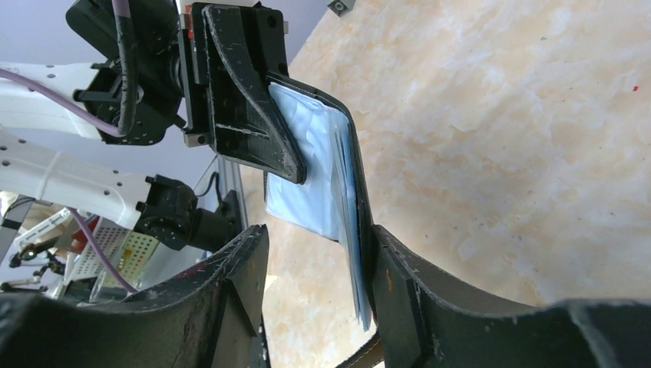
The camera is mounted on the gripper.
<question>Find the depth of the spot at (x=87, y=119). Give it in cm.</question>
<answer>Depth: 30.5 cm.</answer>
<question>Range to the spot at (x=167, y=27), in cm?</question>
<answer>About 26.4 cm from the camera.</answer>
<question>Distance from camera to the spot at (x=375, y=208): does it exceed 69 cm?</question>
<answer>no</answer>
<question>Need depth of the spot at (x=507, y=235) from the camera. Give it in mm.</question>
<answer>Estimated at 222 mm.</answer>
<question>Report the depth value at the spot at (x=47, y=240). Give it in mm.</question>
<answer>Estimated at 797 mm.</answer>
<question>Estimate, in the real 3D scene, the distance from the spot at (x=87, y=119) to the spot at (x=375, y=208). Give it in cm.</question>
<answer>~28.5 cm</answer>
